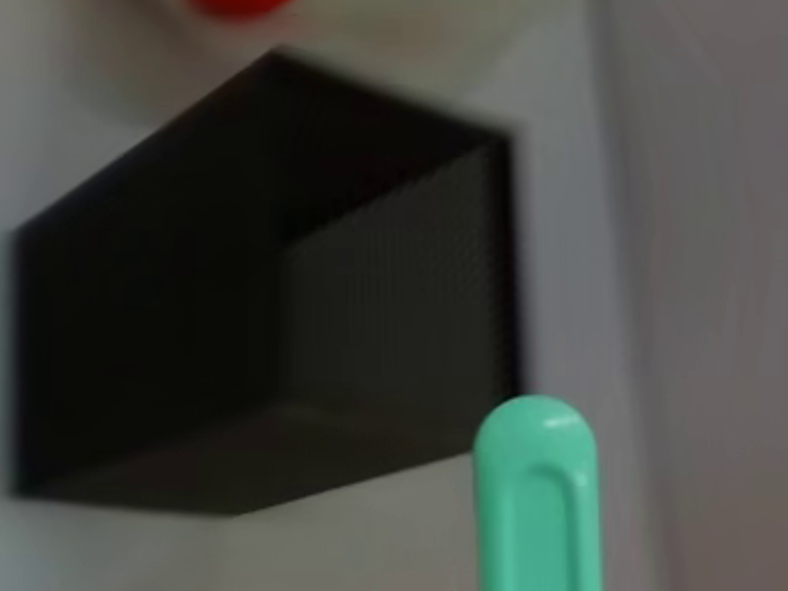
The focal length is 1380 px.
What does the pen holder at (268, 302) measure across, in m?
~0.128 m
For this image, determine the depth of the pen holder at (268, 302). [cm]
~26.7 cm
